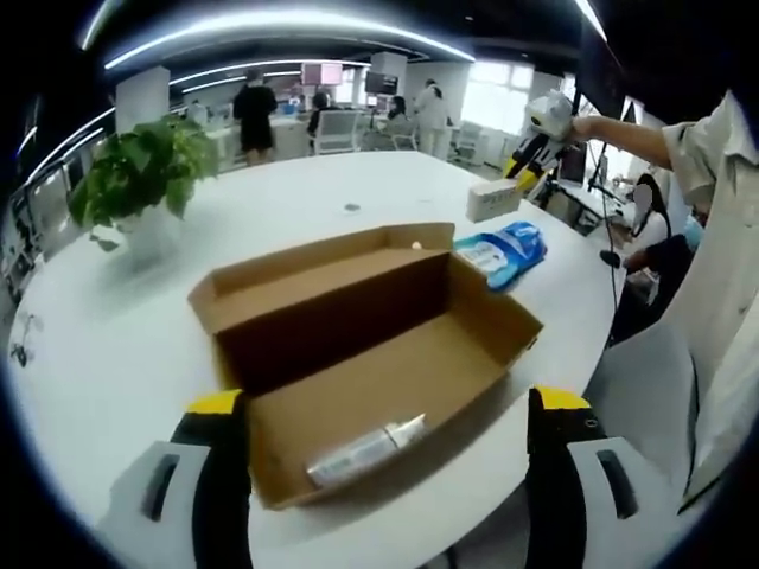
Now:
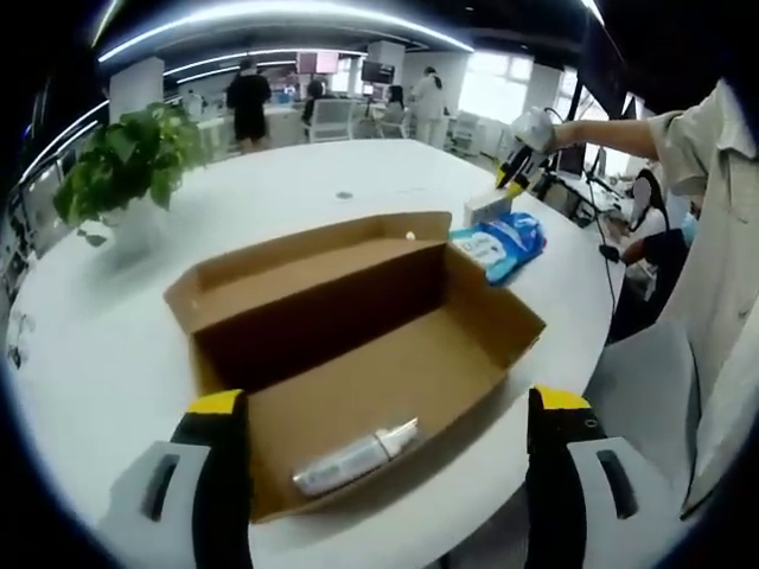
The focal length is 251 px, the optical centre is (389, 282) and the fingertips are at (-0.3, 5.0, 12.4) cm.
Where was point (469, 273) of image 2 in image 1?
[471, 280]
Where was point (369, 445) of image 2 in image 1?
[379, 438]
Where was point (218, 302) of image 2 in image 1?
[235, 307]
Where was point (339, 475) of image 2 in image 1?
[351, 467]
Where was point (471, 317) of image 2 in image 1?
[474, 322]
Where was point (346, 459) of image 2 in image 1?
[358, 452]
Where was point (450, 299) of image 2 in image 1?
[453, 305]
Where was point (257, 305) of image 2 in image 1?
[272, 309]
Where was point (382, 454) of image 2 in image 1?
[391, 447]
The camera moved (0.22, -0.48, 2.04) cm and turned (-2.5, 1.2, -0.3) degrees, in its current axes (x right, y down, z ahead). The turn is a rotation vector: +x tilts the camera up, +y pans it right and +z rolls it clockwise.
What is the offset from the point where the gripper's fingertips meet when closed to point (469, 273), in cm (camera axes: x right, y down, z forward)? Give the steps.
Same point in image 1: (471, 280)
Lens distortion: small
With the camera's turn undone = (471, 280) rotated by (2.5, -1.2, 0.3) degrees = (465, 269)
Disparity in x = 465 - 469 = -4 px, too small to triangulate
Depth ≈ 27.7 cm
Right of the camera ≈ 9.1 cm
Down from the camera ≈ -1.0 cm
Offset = (right, down, depth) - fingertips = (9.1, -1.0, 27.7) - (-0.3, 5.0, 12.4) = (9.4, -6.0, 15.3) cm
Between the fingers? no
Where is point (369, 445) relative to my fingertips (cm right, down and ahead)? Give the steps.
Same point in image 1: (379, 438)
Lens distortion: too large to triangulate
Depth ≈ 17.1 cm
Right of the camera ≈ -1.6 cm
Down from the camera ≈ 13.1 cm
Offset = (right, down, depth) - fingertips = (-1.6, 13.1, 17.1) - (-0.3, 5.0, 12.4) = (-1.3, 8.1, 4.7) cm
Between the fingers? no
